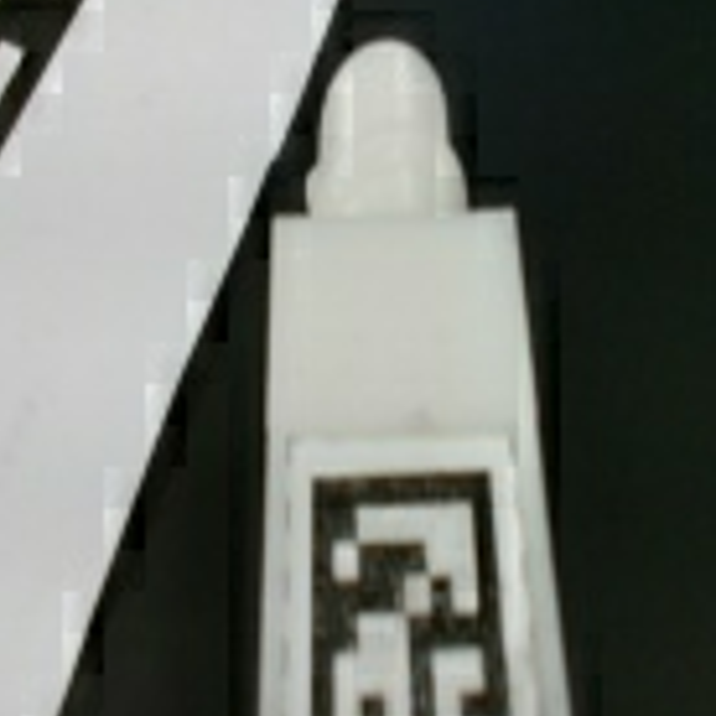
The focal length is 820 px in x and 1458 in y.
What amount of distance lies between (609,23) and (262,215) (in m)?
0.07

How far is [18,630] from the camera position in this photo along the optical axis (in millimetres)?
121

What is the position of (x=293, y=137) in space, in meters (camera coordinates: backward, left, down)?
(-0.157, 0.012, -0.024)

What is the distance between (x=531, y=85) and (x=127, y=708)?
9.9 centimetres

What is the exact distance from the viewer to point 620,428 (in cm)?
13.0

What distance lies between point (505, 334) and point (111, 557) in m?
0.07

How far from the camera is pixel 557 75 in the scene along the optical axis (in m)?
0.16

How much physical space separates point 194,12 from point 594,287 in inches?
3.45

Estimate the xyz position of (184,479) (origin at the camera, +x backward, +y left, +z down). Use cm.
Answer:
(-12.9, 2.7, 1.1)

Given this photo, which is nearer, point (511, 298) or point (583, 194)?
point (511, 298)

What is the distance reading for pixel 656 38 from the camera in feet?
0.54

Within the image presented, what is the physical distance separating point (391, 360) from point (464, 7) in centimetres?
8.9

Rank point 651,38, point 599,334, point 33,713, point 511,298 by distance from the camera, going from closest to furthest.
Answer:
point 511,298
point 33,713
point 599,334
point 651,38

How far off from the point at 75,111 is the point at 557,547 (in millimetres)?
104

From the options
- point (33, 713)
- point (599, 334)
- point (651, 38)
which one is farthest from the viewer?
point (651, 38)

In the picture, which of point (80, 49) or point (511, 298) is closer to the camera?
point (511, 298)

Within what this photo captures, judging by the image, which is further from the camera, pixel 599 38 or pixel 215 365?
pixel 599 38

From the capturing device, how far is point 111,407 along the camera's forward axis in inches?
5.32

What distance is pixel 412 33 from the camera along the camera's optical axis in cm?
16.7

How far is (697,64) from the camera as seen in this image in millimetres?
161

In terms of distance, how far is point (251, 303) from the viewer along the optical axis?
142mm

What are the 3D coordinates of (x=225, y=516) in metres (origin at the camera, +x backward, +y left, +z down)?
(-0.127, 0.021, 0.014)

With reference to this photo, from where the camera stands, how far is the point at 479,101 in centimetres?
15.9
